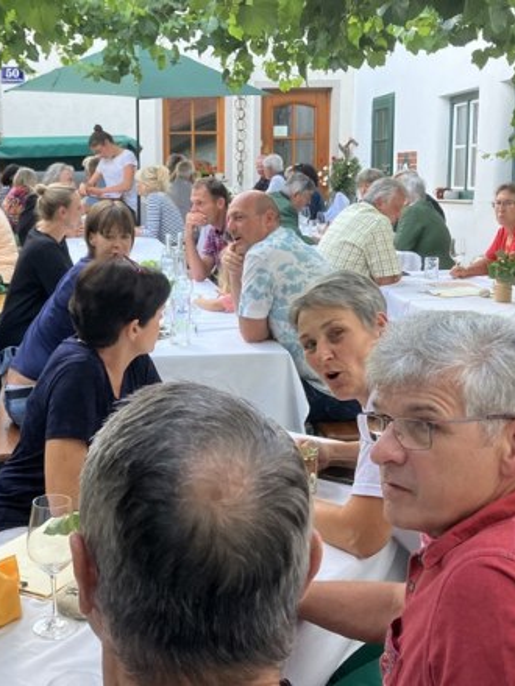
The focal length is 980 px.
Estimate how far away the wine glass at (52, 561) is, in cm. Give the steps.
Opposite edges: (54, 494), (44, 637)
Real span ≈ 28.2 cm
Span in the image = √((54 - 44)² + (637 - 494)²) = 143 px
Distance = focal length · real span / span in the image = 980 · 28.2 / 143 = 193.3 cm
